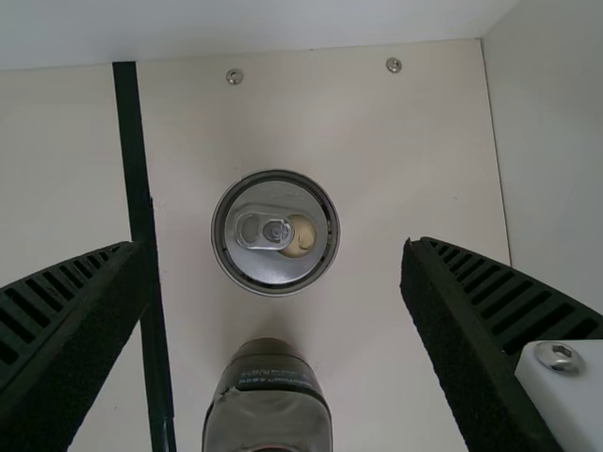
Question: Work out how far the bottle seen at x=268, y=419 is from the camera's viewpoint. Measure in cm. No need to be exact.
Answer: It's about 17cm away.

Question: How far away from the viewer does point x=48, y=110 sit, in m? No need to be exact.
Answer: Estimated at 0.30m.

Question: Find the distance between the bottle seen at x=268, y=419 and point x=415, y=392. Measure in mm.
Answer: It's about 192mm.

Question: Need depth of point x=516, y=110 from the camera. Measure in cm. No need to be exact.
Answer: It's about 30cm away.

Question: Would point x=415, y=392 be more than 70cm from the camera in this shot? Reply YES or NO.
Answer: NO

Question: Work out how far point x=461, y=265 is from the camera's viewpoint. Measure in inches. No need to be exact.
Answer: It's about 4in away.

